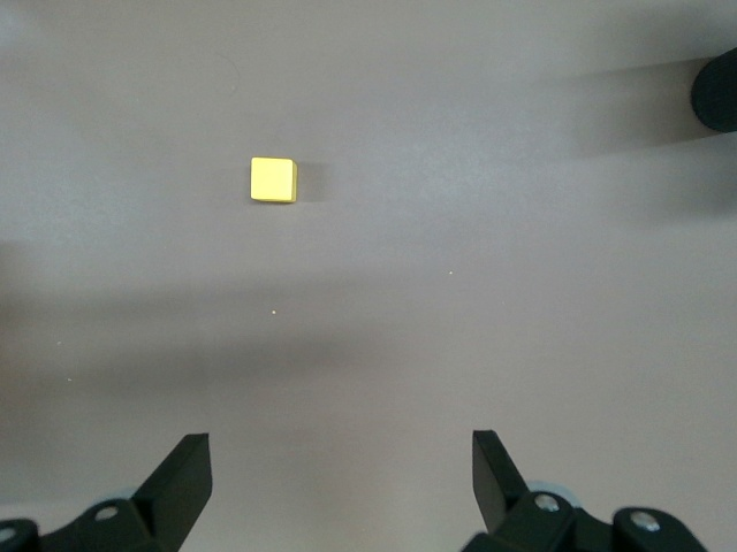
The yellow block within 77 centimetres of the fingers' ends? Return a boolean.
True

